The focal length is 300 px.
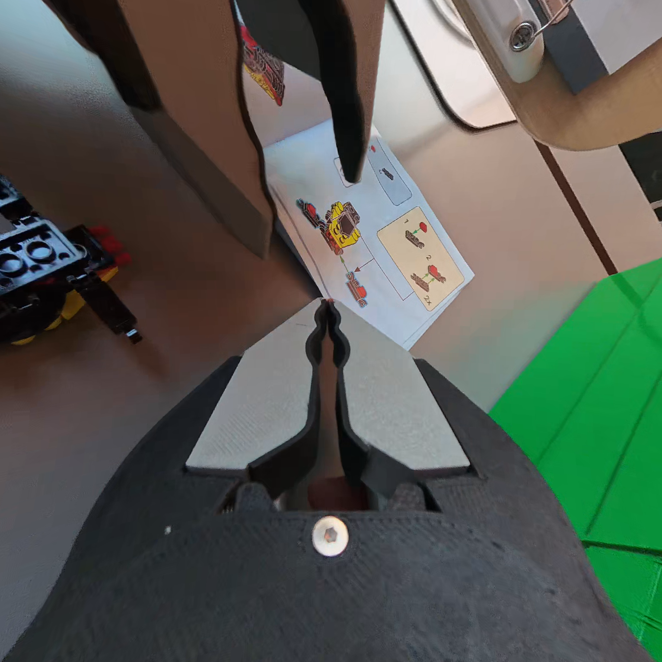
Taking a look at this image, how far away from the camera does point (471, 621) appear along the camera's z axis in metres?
0.04

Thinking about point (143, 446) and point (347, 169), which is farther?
point (347, 169)

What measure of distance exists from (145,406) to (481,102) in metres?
0.32

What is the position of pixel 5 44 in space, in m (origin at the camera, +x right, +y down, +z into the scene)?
(-0.129, -0.114, 0.118)

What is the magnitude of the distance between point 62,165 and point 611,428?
0.786ft

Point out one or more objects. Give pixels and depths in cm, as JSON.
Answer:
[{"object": "booklet", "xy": [369, 234], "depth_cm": 17.4}]

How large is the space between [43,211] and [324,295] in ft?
0.38

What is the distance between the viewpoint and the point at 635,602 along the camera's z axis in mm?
205

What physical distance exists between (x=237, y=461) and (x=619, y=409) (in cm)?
15.0

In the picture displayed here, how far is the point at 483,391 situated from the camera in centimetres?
19.0

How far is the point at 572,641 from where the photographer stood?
40 mm

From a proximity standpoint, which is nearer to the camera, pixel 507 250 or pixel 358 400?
pixel 358 400

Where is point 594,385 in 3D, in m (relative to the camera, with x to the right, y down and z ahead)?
(0.126, 0.026, 0.145)

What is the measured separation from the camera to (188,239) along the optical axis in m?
0.13

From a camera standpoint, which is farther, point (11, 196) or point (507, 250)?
point (507, 250)

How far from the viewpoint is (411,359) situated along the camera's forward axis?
96 mm

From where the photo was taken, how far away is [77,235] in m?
0.11

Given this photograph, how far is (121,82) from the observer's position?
0.203ft
